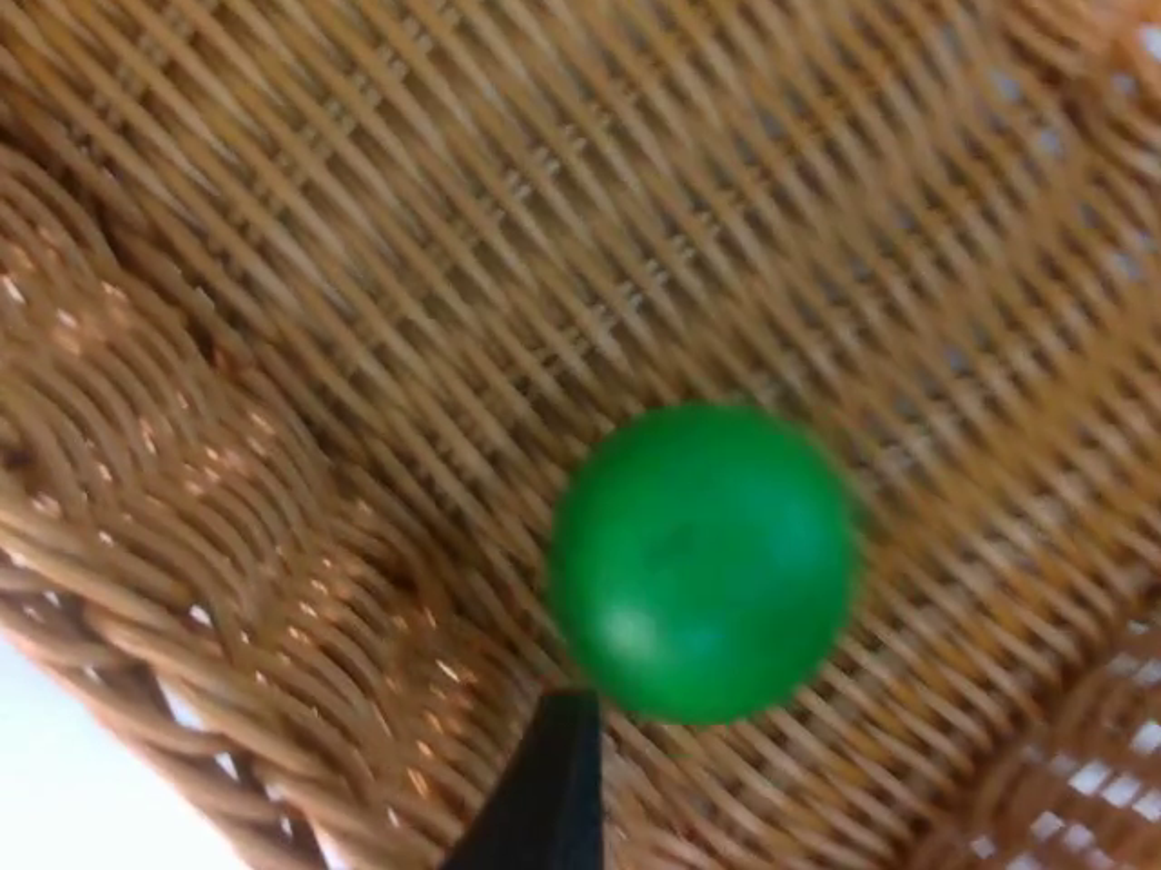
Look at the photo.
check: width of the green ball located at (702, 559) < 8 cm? yes
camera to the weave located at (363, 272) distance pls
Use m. 0.170 m
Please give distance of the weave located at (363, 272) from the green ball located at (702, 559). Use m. 0.068 m
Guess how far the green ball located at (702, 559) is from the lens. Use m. 0.149 m
